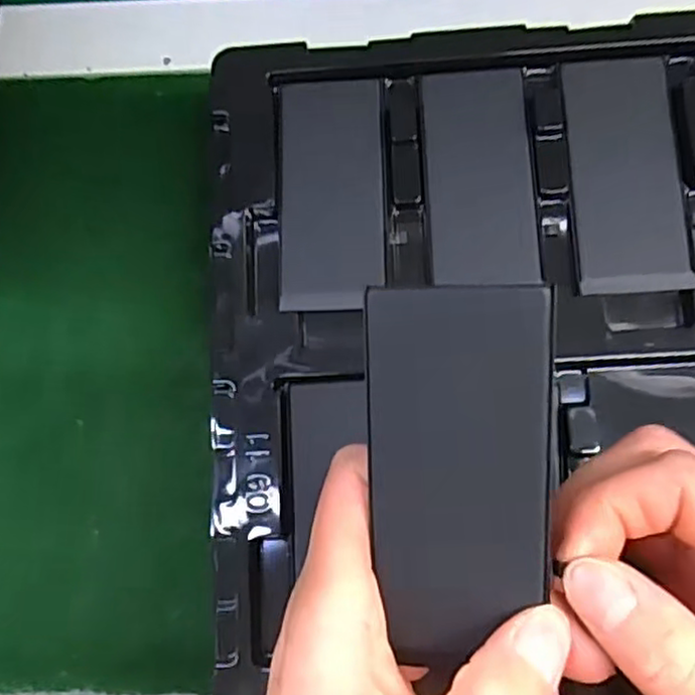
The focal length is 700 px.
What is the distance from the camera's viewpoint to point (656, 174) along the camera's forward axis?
11.11 inches

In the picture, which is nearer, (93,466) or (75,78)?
(93,466)

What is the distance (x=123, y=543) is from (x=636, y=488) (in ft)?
0.756

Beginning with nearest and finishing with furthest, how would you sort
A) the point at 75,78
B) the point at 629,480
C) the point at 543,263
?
the point at 629,480, the point at 543,263, the point at 75,78

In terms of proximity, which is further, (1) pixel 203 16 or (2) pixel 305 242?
(1) pixel 203 16

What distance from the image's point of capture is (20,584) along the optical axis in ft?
1.033

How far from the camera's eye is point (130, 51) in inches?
14.04

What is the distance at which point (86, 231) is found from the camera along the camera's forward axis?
34.9cm

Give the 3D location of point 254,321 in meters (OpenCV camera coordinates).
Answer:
(-0.037, -0.010, 0.279)

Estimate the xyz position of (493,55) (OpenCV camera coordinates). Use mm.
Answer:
(61, -123, 296)

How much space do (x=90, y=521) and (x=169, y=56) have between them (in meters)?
0.229

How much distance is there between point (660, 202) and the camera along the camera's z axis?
0.281m

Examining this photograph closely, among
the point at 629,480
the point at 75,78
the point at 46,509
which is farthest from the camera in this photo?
the point at 75,78

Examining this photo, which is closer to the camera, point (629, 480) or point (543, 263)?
point (629, 480)

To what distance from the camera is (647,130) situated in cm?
28.6

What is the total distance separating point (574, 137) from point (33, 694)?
12.97 inches

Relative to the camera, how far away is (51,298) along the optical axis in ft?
1.128

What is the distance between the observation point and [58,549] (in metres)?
0.317

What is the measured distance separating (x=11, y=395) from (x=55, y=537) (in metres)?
0.071

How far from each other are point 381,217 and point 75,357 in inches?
6.43

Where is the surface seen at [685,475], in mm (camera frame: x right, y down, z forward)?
(82, 31, 171)

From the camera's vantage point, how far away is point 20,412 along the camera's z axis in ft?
1.086

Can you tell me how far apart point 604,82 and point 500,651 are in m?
0.230
